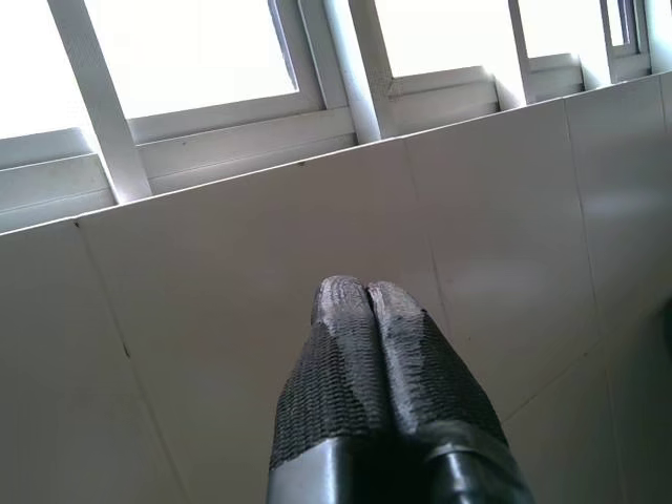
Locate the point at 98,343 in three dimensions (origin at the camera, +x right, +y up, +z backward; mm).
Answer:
(-112, -44, -198)

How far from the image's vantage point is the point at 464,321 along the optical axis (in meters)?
0.325

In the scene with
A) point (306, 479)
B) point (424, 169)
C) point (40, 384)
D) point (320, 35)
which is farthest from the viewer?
point (320, 35)

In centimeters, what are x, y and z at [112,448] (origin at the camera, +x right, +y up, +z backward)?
(-10.7, -9.5, -20.2)

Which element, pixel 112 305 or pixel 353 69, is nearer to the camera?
pixel 112 305

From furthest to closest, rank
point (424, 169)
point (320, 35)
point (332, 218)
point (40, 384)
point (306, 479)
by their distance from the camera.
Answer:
point (320, 35) > point (424, 169) > point (332, 218) > point (40, 384) > point (306, 479)

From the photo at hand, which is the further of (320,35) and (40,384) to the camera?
(320,35)

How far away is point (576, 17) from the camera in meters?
0.521

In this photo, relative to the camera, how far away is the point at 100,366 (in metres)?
0.198

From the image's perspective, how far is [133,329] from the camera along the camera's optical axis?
8.10 inches

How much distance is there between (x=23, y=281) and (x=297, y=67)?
0.817 ft

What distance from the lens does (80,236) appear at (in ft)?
0.631

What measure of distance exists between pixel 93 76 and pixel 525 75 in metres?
0.390

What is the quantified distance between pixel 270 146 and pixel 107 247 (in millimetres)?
156

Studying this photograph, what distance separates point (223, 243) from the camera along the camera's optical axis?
227mm

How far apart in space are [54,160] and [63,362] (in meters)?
0.129

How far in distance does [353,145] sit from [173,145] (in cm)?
14.6

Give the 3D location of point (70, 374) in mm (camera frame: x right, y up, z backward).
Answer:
(-121, -56, -192)

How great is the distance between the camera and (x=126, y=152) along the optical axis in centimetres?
24.6

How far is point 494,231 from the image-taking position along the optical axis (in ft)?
1.118

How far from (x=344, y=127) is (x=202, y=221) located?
178mm

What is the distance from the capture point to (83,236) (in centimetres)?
19.3

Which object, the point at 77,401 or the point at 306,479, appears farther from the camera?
the point at 77,401
